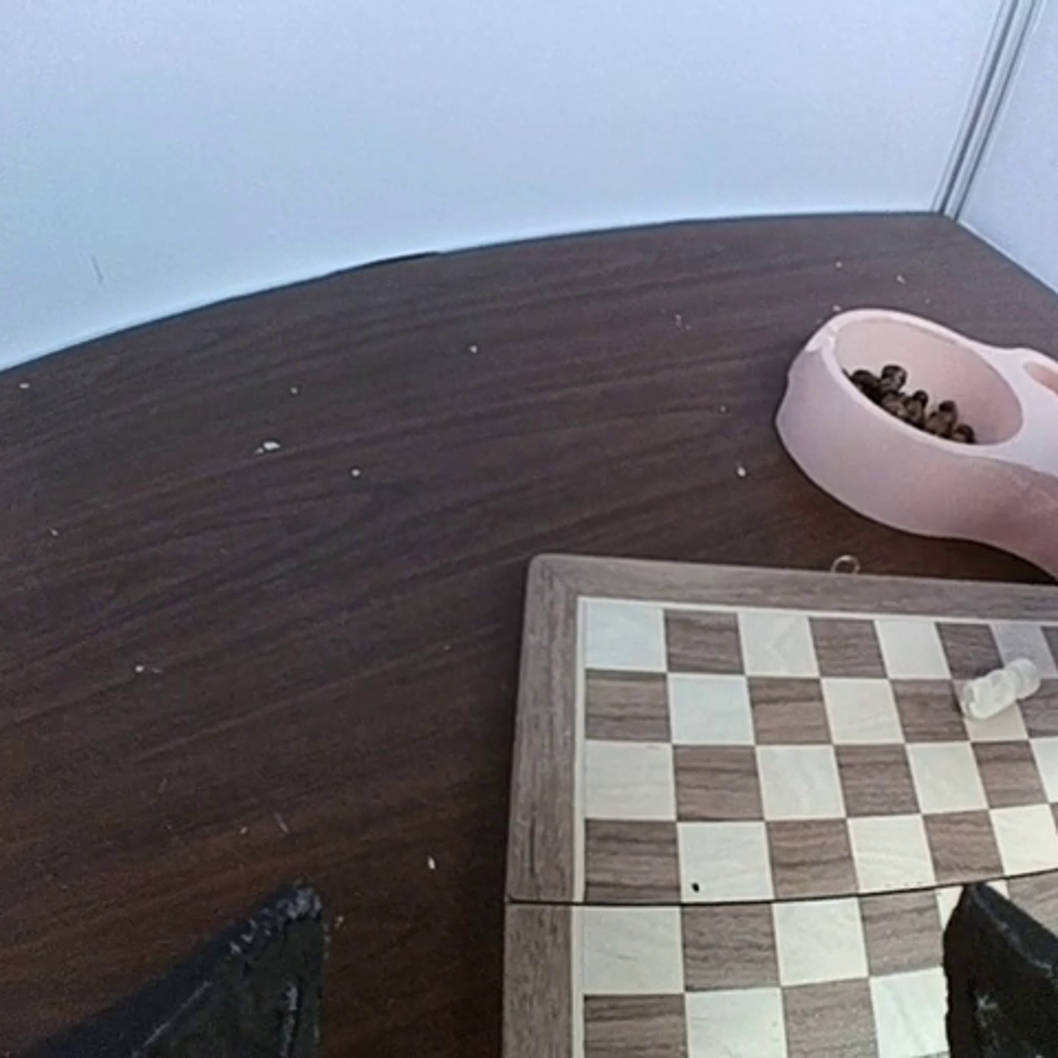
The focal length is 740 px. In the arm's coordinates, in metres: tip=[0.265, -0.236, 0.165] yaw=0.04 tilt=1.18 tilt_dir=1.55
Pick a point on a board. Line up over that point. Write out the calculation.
Board: at (759, 799)
Where the gripper would land: (577, 1030)
Error right in the image: about 0.060 m
Error up in the image: about 0.080 m
Image right, in the arm's axes = (cos(yaw), sin(yaw)) = (cos(0.04), sin(0.04)) = (0.999, 0.040)
Image up, in the arm's axes = (-sin(yaw), cos(yaw)) = (-0.040, 0.999)
Move = error right * image right + error up * image up = 0.060 * (0.999, 0.040) + 0.080 * (-0.040, 0.999) = (0.057, 0.082) m
Target = tip + move = (0.265, -0.236) + (0.057, 0.082) = (0.322, -0.154) m
Length of the move = sqrt(0.057^2 + 0.082^2) = 0.100 m
Lined up before the move (within 0.02 m)? 0.100 >= 0.02, so no
